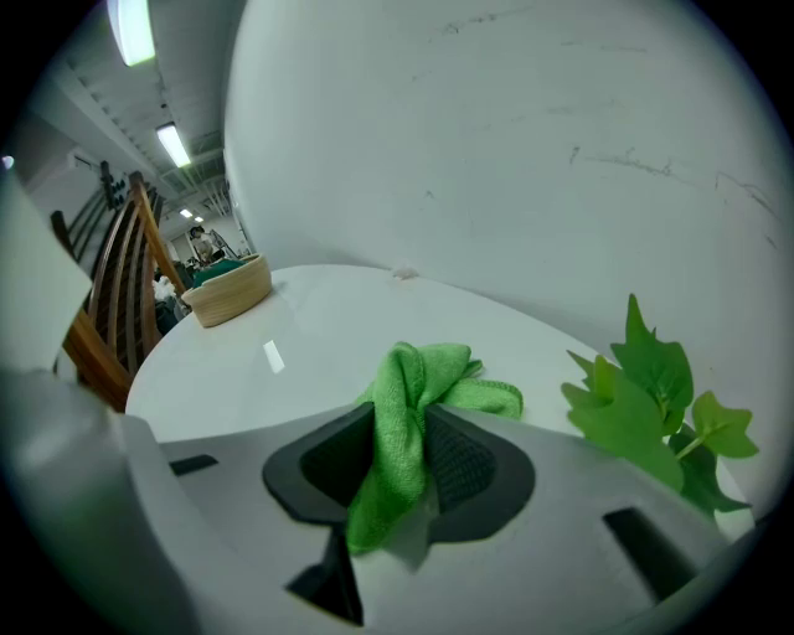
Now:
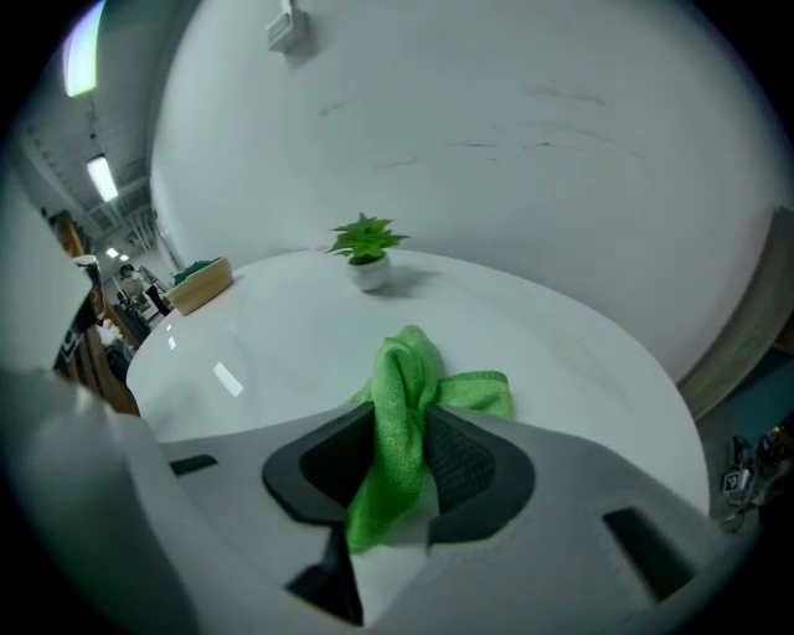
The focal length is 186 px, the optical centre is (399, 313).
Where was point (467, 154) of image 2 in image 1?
out of view
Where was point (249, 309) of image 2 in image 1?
[262, 406]
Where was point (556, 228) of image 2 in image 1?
out of view
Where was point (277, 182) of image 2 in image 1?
[349, 156]
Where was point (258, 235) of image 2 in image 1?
[318, 229]
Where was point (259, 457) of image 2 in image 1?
on the gripper
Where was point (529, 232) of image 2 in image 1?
out of view
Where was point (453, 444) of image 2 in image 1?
on the gripper
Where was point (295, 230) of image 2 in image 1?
[369, 235]
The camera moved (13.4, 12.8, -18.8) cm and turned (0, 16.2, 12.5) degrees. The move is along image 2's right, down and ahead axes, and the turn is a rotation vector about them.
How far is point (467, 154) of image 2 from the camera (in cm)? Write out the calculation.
Same point in image 1: out of view, so can't triangulate
Depth by eye ≈ 23.5 cm
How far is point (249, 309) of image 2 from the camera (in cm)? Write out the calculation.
Same point in image 1: (262, 406)
Lens distortion: too large to triangulate
Depth by eye ≈ 29.4 cm
